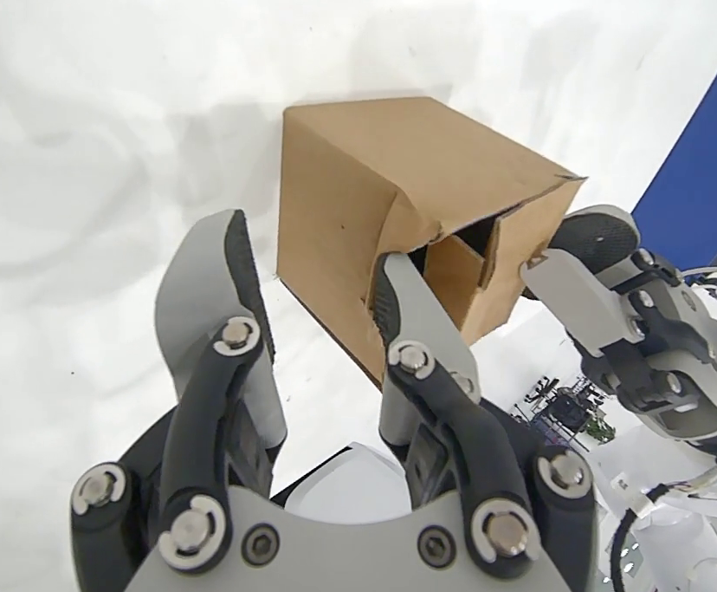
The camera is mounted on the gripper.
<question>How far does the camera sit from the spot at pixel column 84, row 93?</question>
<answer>I'd say 3.9 inches.</answer>
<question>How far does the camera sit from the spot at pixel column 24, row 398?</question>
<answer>I'd say 5.9 inches.</answer>
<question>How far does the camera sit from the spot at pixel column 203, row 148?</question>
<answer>I'd say 5.2 inches.</answer>
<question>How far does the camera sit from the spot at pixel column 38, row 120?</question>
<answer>I'd say 3.8 inches.</answer>
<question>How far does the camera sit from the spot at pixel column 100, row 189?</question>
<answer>I'd say 4.7 inches.</answer>
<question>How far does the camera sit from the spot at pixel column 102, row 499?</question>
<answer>I'd say 2.7 inches.</answer>
